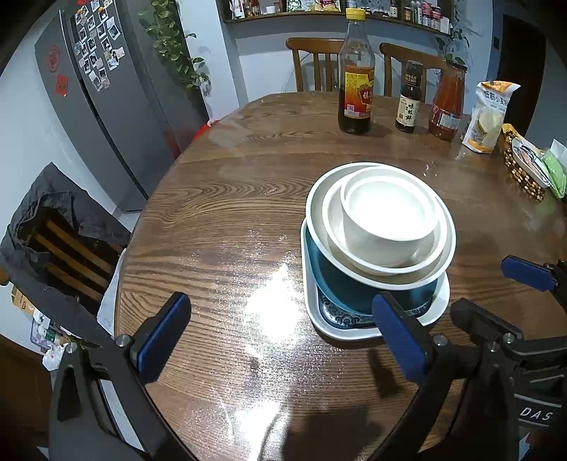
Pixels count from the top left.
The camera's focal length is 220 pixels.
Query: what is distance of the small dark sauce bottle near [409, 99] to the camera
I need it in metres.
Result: 0.311 metres
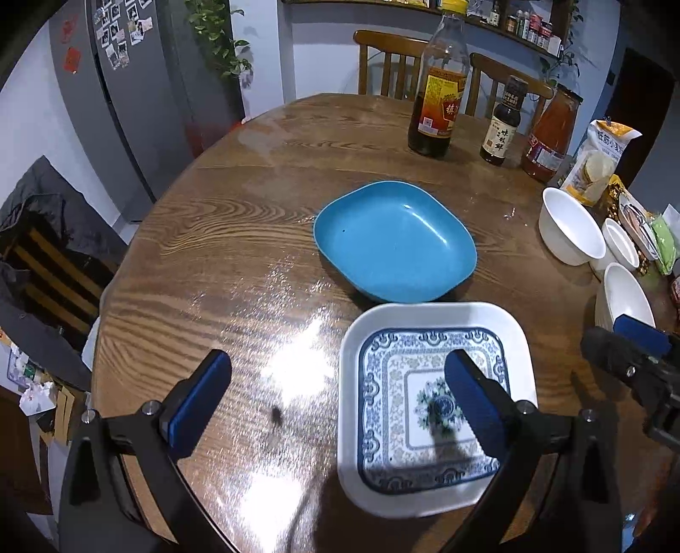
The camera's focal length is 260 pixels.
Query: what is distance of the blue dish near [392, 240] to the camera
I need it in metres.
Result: 0.242 metres
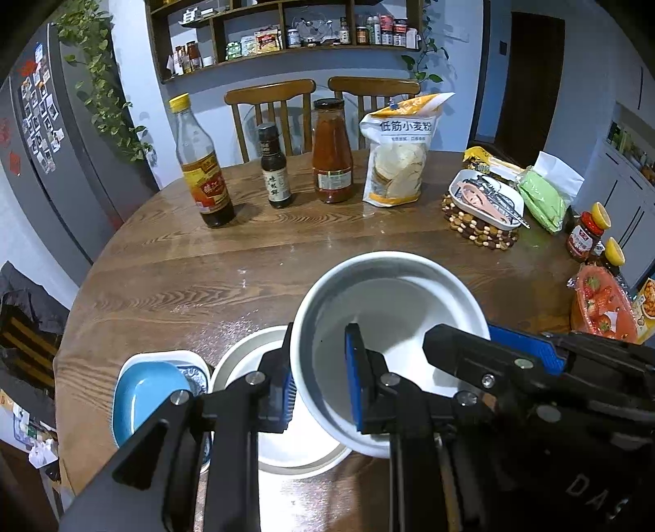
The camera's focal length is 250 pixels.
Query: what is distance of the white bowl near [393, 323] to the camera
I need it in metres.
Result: 0.130 metres
